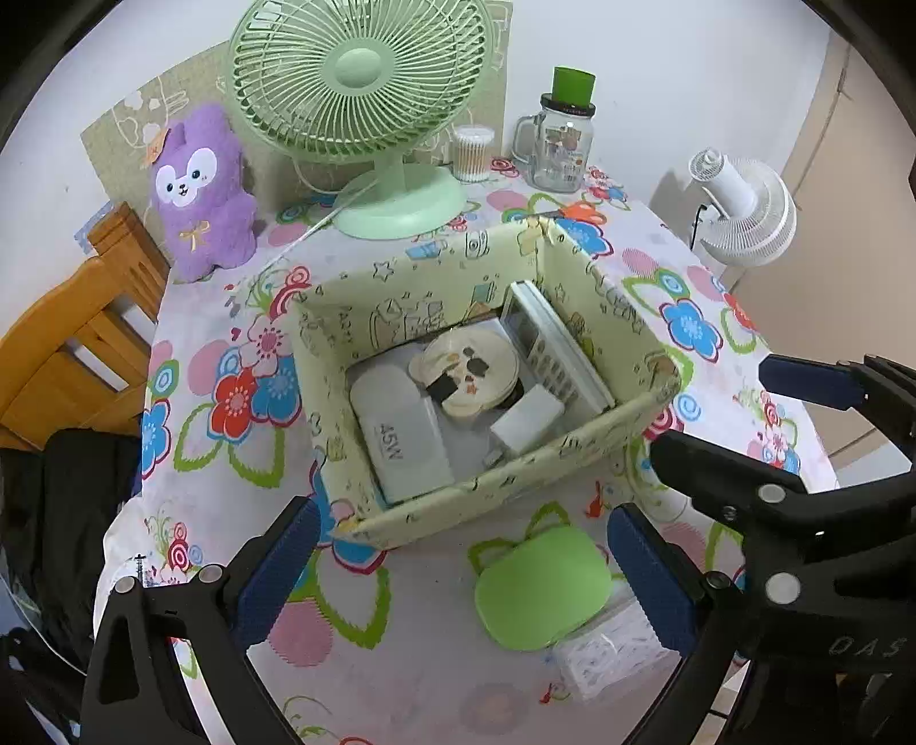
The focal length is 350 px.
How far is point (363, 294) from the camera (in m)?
0.219
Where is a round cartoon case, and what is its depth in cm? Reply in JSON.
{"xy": [467, 369], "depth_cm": 26.4}
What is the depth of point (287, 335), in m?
0.309
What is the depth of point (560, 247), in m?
0.235
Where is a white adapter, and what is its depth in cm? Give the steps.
Pixel: (524, 424)
Edges: (502, 446), (555, 396)
Span in the image = sqrt((555 - 502)**2 + (446 - 396)**2) = 73 px
True span ~ 4.8 cm
Depth = focal length * true span / span in the image = 350 * 4.8 / 73 = 23.0 cm
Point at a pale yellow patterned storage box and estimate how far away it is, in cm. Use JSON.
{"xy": [504, 487], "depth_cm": 16.1}
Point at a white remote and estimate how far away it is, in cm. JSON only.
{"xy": [549, 343], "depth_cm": 24.4}
